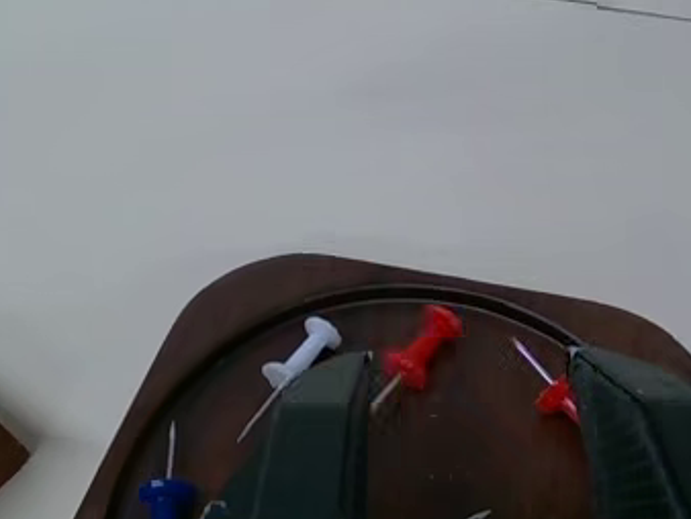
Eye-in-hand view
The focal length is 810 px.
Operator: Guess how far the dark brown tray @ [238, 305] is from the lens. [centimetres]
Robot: 14.4 cm
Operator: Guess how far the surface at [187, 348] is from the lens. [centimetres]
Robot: 13.8 cm
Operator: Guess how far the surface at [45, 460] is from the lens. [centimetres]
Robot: 13.7 cm
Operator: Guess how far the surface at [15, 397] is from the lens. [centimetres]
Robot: 14.5 cm
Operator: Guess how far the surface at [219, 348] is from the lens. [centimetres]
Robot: 13.8 cm
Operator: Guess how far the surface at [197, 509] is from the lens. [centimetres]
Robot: 12.2 cm
